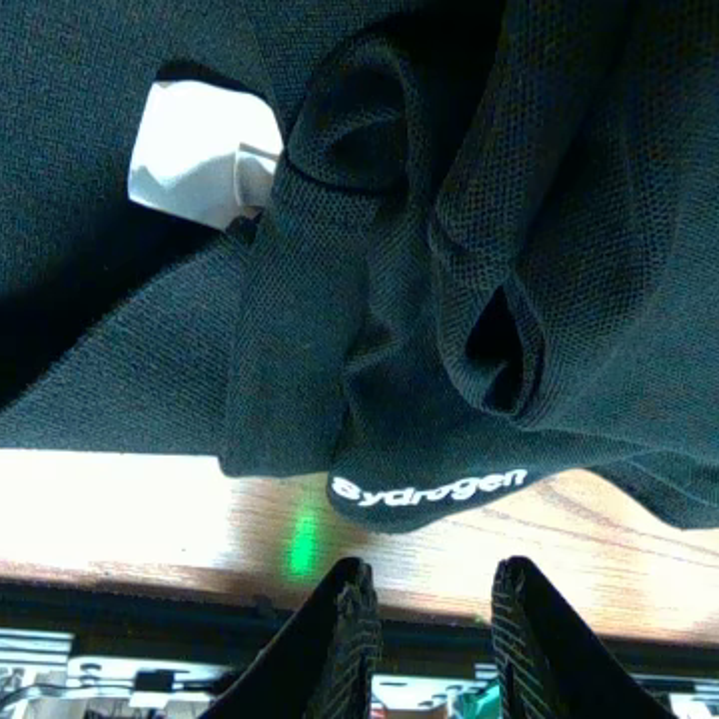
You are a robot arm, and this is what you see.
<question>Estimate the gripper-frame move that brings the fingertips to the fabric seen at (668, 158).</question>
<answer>right by 3.5 centimetres; up by 5.7 centimetres; forward by 2.9 centimetres</answer>
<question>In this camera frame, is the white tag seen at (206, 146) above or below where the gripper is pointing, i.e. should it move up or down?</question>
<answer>up</answer>
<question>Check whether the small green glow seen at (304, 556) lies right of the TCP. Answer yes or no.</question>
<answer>no</answer>
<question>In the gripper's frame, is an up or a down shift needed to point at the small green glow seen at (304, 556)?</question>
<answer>down</answer>
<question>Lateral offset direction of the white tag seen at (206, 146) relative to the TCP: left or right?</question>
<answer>left</answer>
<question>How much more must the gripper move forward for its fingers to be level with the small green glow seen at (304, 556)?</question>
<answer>14.1 centimetres</answer>
